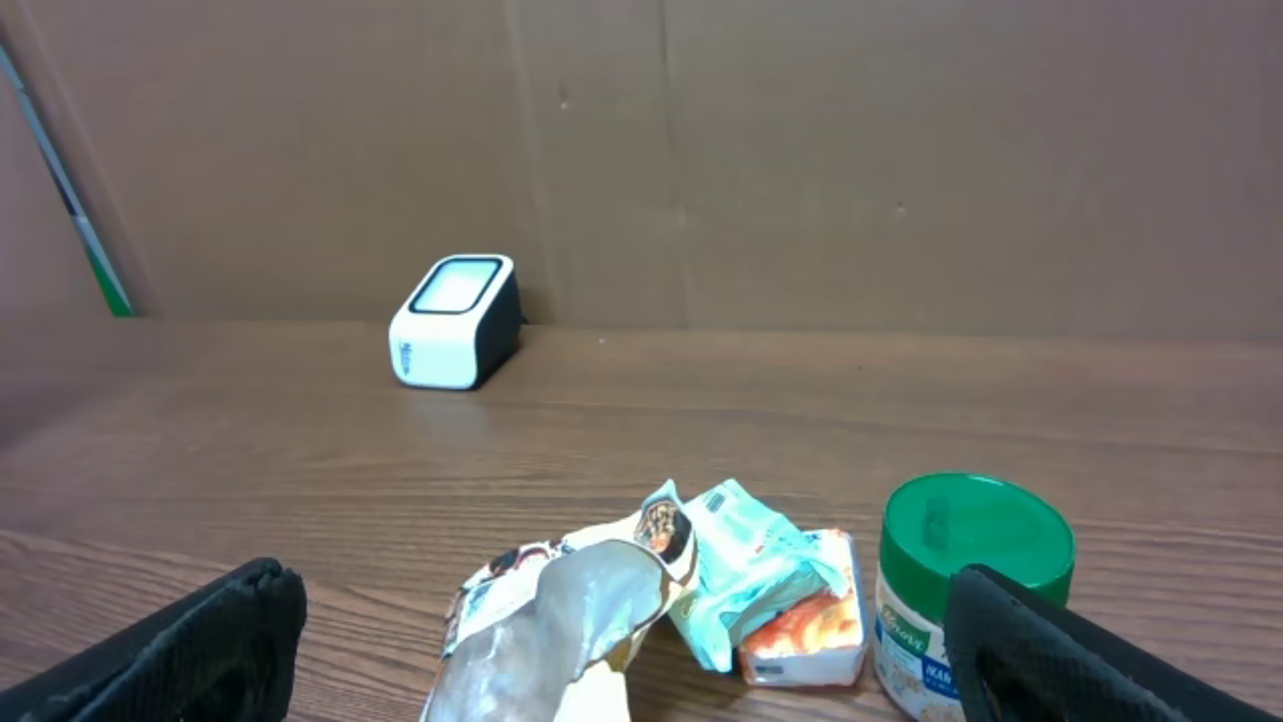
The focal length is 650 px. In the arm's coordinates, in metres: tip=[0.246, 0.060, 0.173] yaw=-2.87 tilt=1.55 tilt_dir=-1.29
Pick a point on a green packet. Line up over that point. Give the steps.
Green packet: pixel (764, 570)
Going straight down, the gripper lands: below the picture
Error right in the picture ≈ 0.041 m
Error up in the picture ≈ 0.139 m
Picture right, in the arm's axes = (cos(yaw), sin(yaw)) = (cos(-2.87), sin(-2.87)) = (-0.963, -0.268)
Picture up, in the arm's axes = (-sin(yaw), cos(yaw)) = (0.268, -0.963)
Move = error right × picture right + error up × picture up = 0.041 × (-0.963, -0.268) + 0.139 × (0.268, -0.963) = (-0.002, -0.145) m
Target = tip + move = (0.246, 0.060) + (-0.002, -0.145) = (0.244, -0.085) m
Distance to move = √((-0.002)² + (-0.145)²) = 0.145 m
Lined up already (within 0.02 m)? 0.145 ≥ 0.02, so no
